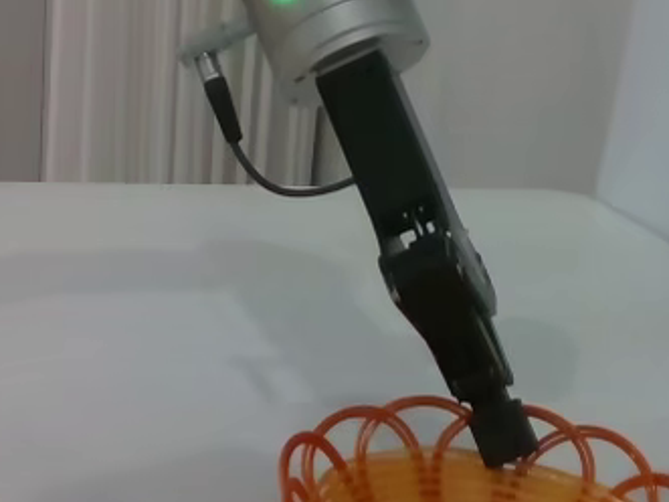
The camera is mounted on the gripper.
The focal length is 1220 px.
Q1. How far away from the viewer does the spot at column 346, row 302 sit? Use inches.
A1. 24.5 in

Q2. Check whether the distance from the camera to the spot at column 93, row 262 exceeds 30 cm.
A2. yes

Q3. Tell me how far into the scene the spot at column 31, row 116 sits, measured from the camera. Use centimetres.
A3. 189.7 cm

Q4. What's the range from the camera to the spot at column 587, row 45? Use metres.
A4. 1.109 m

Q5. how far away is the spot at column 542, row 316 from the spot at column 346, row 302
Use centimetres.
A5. 10.2 cm

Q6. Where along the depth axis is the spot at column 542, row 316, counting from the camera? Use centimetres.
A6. 63.2 cm

